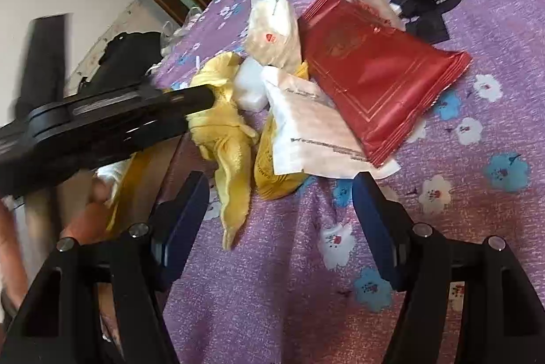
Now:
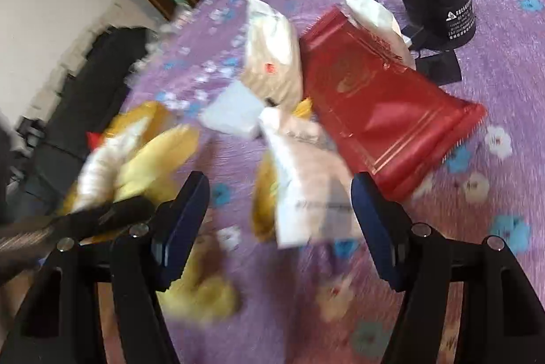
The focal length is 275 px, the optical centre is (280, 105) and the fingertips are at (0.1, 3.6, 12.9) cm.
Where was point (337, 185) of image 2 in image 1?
[331, 130]
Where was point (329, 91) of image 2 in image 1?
[325, 57]
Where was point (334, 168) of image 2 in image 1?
[330, 119]
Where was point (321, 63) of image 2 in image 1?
[319, 36]
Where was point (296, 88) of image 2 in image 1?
[295, 57]
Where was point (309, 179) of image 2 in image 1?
[304, 121]
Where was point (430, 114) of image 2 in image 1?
[417, 64]
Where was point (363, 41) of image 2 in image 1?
[356, 13]
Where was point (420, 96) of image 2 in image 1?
[407, 51]
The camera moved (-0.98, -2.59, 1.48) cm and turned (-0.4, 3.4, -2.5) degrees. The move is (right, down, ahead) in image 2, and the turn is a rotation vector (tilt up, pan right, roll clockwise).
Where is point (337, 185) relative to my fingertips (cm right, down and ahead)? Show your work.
In image 1: (331, 130)
Lens distortion: small
With the camera's turn undone = (331, 130) rotated by (0.4, -3.4, 2.5) degrees = (313, 130)
Disparity in y = 130 - 185 = -55 px
Pixels from centre = 130 - 105 = 25 px
Depth = (focal length * move down - pixels from centre * move ahead) / disparity = (275 * (-2.59) - 25 * 1.48) / (-55) = (-712.25 - 37) / (-55) = -749.25 / (-55) = 13.6 cm
Right of the camera ≈ 3.0 cm
Down from the camera ≈ 4.1 cm
Offset = (right, down, depth) - fingertips = (3.0, 4.1, 13.6) - (0.1, 3.6, 12.9) = (2.9, 0.5, 0.7) cm
Between the fingers? maybe
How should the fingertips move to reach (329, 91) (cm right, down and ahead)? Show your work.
In image 1: (325, 57)
Lens distortion: small
With the camera's turn undone = (325, 57) rotated by (0.4, -3.4, 2.5) degrees = (311, 57)
Disparity in y = 57 - 91 = -34 px
Pixels from centre = 57 - 105 = -48 px
Depth = (focal length * move down - pixels from centre * move ahead) / disparity = (275 * (-2.59) - (-48) * 1.48) / (-34) = (-712.25 - (-71.04)) / (-34) = -641.21 / (-34) = 18.9 cm
Right of the camera = (x - centre x) * depth / focal length = (329 - 280) * 18.9 / 275 = 3.4 cm
Down from the camera = (y - centre y) * depth / focal length = (91 - 105) * 18.9 / 275 = -1.0 cm
Offset = (right, down, depth) - fingertips = (3.4, -1.0, 18.9) - (0.1, 3.6, 12.9) = (3.3, -4.6, 6.0) cm
Between the fingers? no
